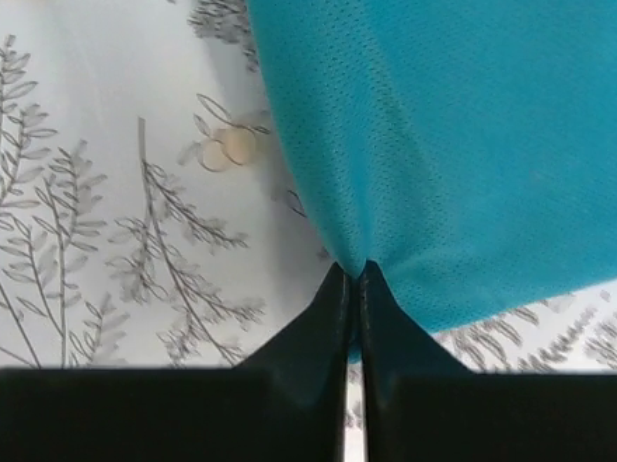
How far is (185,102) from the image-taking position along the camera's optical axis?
0.455ft

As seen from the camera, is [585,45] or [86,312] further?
[86,312]

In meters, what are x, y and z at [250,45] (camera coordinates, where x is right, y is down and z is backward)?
(-0.014, -0.045, -0.134)

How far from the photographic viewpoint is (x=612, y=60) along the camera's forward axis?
14.2cm

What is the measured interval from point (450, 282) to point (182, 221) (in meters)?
0.08

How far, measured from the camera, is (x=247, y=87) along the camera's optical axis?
13.9 centimetres

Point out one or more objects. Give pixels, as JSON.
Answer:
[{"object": "mesh cloth", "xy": [529, 70]}]

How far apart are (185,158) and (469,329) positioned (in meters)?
0.10

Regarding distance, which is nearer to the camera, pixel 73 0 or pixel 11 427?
pixel 11 427

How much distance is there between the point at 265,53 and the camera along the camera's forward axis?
0.13 metres

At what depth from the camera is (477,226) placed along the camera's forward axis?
0.513 ft

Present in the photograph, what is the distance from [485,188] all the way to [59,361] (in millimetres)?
133

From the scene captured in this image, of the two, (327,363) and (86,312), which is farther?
(86,312)

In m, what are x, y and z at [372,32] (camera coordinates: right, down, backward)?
(0.016, -0.048, -0.131)

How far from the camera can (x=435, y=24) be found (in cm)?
13.4

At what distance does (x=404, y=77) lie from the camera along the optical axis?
137 millimetres

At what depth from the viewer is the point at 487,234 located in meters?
0.16

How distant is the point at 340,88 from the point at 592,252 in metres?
0.10
